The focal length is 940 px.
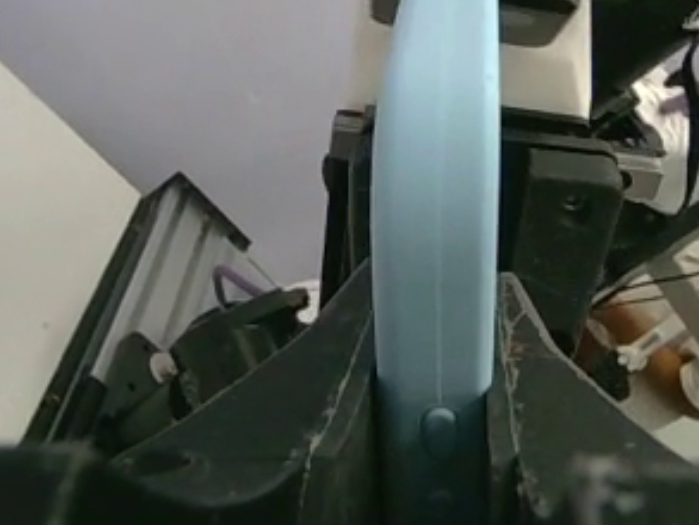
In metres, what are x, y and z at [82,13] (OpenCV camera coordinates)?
(-0.209, -0.198, 0.758)

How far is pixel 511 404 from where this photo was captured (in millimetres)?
90

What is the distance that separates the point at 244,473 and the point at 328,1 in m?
0.721

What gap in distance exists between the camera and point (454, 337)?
0.309ft

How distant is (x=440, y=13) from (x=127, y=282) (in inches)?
24.71

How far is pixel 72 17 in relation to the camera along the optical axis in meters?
0.760

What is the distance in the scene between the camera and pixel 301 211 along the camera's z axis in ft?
2.833

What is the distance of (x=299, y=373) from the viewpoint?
0.101 m

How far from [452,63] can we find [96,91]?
29.26 inches

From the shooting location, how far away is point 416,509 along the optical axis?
0.329 feet

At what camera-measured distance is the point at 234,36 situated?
0.772 m

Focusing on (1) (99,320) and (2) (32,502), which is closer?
(2) (32,502)

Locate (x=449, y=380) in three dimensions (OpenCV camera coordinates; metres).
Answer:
(0.010, 0.012, 0.096)

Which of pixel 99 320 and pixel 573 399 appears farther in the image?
pixel 99 320

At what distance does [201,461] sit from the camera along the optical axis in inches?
3.05

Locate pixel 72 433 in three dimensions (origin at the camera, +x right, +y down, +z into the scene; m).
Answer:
(-0.157, 0.097, 0.576)

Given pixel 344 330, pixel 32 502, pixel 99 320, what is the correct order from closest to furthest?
1. pixel 32 502
2. pixel 344 330
3. pixel 99 320

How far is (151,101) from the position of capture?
80.1 centimetres

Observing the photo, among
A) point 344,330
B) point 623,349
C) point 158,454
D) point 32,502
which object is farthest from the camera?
point 623,349

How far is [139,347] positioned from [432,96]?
1.932 ft

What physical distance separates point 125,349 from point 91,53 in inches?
10.53

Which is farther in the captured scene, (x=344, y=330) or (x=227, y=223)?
(x=227, y=223)
